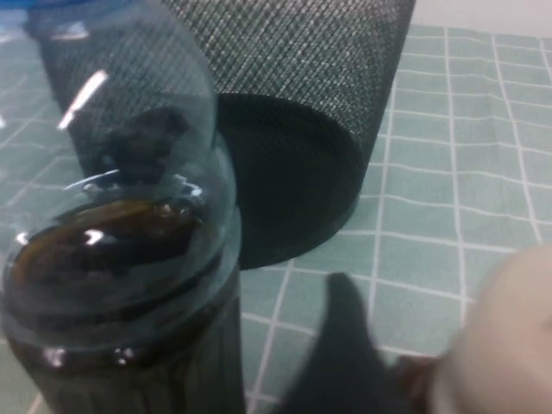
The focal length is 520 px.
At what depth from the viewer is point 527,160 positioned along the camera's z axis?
46.3cm

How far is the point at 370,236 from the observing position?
15.45 inches

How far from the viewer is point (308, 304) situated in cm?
32.8

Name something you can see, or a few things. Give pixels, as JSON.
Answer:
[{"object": "beige cap", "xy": [509, 345]}]

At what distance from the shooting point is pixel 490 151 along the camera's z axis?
0.482 meters

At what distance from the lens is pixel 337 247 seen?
0.380m

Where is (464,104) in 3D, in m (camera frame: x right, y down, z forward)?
(0.194, -0.116, 0.537)

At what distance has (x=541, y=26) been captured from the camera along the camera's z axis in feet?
1.924

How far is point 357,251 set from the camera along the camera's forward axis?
0.376 m

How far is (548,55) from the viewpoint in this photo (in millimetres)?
603
